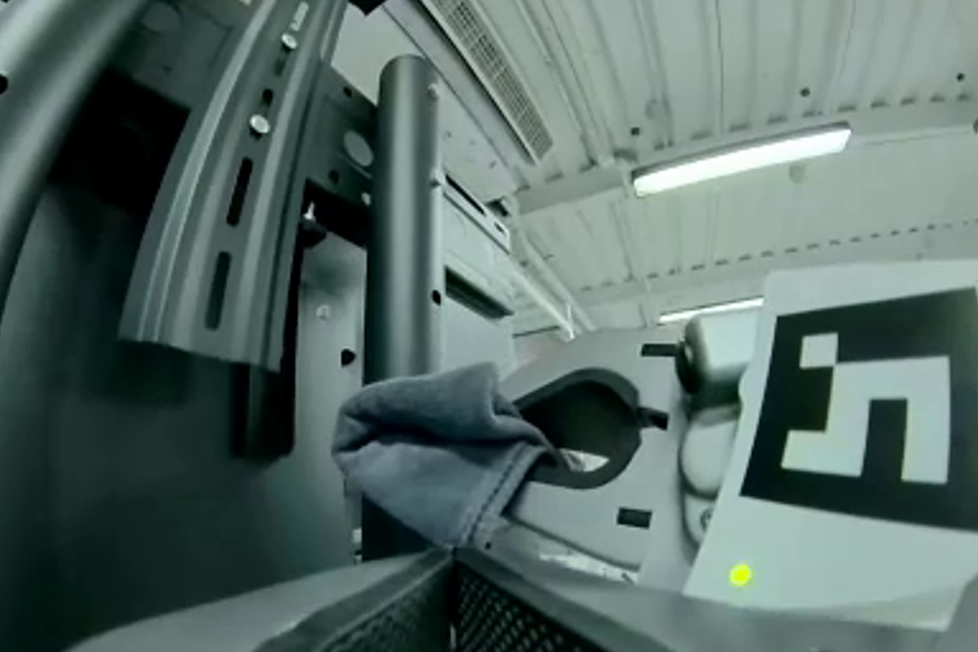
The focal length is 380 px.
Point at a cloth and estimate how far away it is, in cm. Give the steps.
Location: (439, 444)
Edge pixels: (372, 384), (509, 506)
Size in pixels = √((509 − 372)² + (506 − 384)²) = 183 px
True size ≈ 7.0 cm
Distance = focal length × true size / size in pixels = 380 × 7.0 / 183 = 14.5 cm
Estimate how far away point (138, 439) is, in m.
0.154
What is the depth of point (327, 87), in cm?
23.9
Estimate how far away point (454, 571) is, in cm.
10.4
